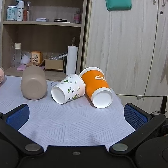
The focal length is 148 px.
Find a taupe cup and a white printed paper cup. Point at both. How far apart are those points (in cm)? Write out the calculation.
Taupe cup: at (33, 85), depth ≈ 38.3 cm
White printed paper cup: at (68, 89), depth ≈ 39.3 cm
Difference in the image plane ≈ 9.3 cm
Depth difference = 39.3 - 38.3 = 1.0 cm
Distance = √(difference in the image plane² + depth difference²) = √(9.3² + 1.0²) = 9.4 cm
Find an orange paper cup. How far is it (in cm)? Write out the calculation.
Position in the image: (97, 88)
Opposite edges: (85, 92), (107, 82)
Apparent size = √((107 - 85)² + (92 - 82)²) = 24 px
Physical size ≈ 7.0 cm
Depth = focal length × physical size / apparent size = 148 × 7.0 / 24 = 43.2 cm
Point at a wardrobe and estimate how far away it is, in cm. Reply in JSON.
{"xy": [157, 33], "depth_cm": 72.0}
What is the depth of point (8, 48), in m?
0.900
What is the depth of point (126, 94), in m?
0.820
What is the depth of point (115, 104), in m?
0.432
